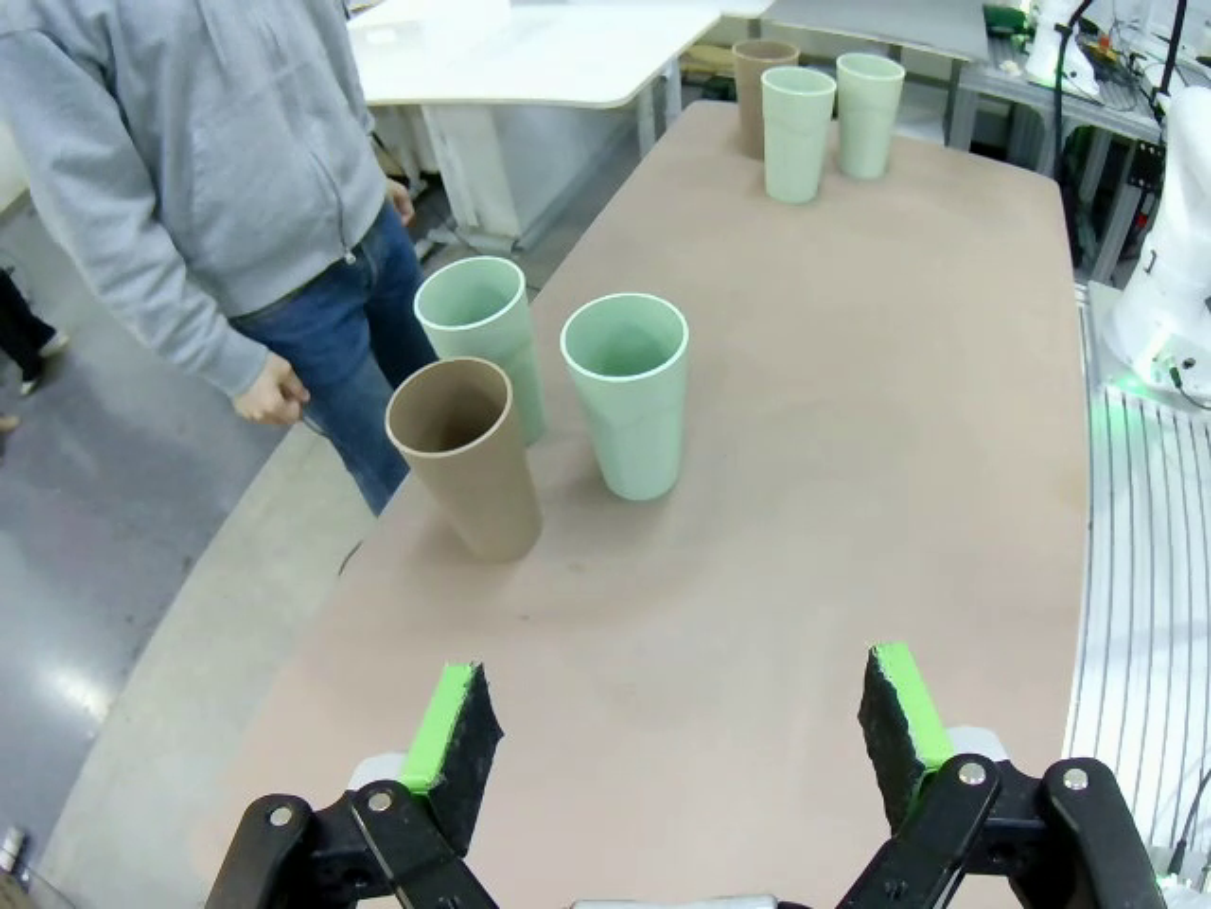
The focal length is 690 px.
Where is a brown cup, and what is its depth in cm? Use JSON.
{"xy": [451, 417], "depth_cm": 49.1}
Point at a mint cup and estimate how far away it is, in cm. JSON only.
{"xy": [625, 345], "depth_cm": 51.8}
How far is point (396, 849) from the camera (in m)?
0.081
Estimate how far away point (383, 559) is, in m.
0.566
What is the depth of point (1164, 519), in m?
0.638
